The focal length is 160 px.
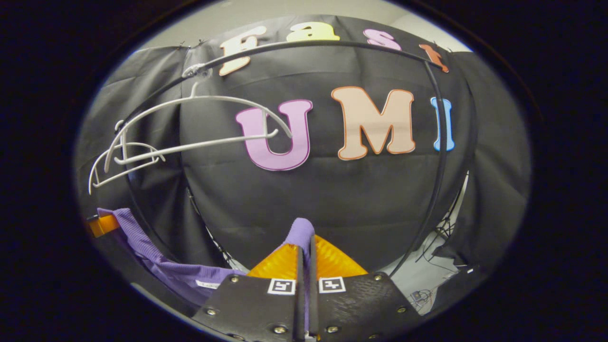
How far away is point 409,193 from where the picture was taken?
564 mm

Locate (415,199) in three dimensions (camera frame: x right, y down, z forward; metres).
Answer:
(0.517, 0.129, 0.568)

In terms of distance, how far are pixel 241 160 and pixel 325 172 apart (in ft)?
1.102

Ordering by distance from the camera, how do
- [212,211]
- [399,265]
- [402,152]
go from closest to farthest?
[399,265] < [402,152] < [212,211]

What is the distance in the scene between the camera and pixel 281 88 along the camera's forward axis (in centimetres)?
48.3

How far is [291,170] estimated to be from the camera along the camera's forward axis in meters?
0.591

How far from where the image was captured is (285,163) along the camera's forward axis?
1.909ft

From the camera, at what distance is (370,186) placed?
57.6 centimetres

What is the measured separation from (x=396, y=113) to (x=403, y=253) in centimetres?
96.1

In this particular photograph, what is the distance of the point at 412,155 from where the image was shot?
0.516 metres

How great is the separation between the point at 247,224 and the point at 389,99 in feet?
2.781

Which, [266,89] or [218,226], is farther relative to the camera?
[218,226]

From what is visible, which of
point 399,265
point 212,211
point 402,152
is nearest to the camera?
point 399,265

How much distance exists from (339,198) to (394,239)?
1.501 ft

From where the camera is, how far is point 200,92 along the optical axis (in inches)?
19.50

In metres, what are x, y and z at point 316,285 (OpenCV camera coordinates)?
(0.006, 0.071, 0.065)

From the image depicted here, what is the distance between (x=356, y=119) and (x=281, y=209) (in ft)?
1.659

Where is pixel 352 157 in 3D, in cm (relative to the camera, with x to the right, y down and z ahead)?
(17.5, -7.3, 53.7)

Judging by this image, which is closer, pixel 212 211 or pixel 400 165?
pixel 400 165

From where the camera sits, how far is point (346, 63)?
0.419 m

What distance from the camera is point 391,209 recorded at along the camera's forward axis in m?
0.592

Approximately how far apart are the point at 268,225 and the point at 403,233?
2.346 feet

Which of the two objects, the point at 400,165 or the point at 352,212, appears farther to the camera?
the point at 352,212
